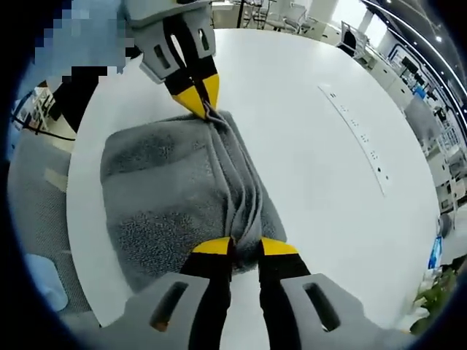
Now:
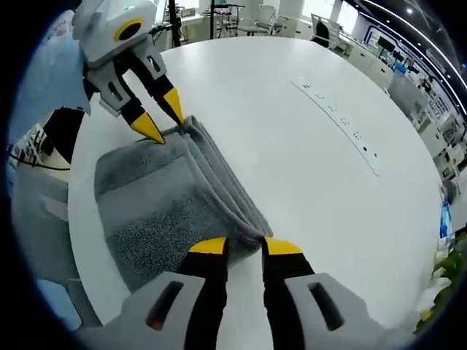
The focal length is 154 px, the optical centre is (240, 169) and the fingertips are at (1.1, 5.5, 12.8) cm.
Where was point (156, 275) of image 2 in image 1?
[161, 275]
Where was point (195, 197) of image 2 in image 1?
[211, 195]
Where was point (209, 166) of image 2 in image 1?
[231, 163]
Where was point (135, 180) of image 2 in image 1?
[149, 168]
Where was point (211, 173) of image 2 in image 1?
[236, 172]
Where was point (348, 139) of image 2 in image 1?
[365, 157]
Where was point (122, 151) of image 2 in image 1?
[138, 132]
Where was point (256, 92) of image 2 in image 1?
[283, 92]
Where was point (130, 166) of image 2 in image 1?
[145, 151]
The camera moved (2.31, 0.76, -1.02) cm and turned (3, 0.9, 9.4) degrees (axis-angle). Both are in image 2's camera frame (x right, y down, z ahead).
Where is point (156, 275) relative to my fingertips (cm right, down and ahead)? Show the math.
Match in image 1: (161, 275)
Lens distortion: large, but it mostly cancels out here
With the camera's turn undone = (161, 275) rotated by (-3, -0.9, -9.4) degrees = (175, 301)
Parallax in y = 301 - 275 = 26 px
Pixels from centre = 301 - 169 = 132 px
Depth = (focal length * move down - pixels from centre * move ahead) / parallax = (154 * 0.76 - 132 * (-1.02)) / 26 = (117.04 - (-134.64)) / 26 = 251.68 / 26 = 9.7 cm
Right of the camera ≈ -7.5 cm
Down from the camera ≈ 9.4 cm
Offset = (right, down, depth) - fingertips = (-7.5, 9.4, 9.7) - (1.1, 5.5, 12.8) = (-8.6, 3.9, -3.1) cm
Between the fingers? no
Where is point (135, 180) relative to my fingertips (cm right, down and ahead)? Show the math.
Match in image 1: (149, 168)
Lens distortion: too large to triangulate
Depth by eye ≈ 13.9 cm
Right of the camera ≈ -11.5 cm
Down from the camera ≈ 1.2 cm
Offset = (right, down, depth) - fingertips = (-11.5, 1.2, 13.9) - (1.1, 5.5, 12.8) = (-12.6, -4.3, 1.1) cm
Between the fingers? no
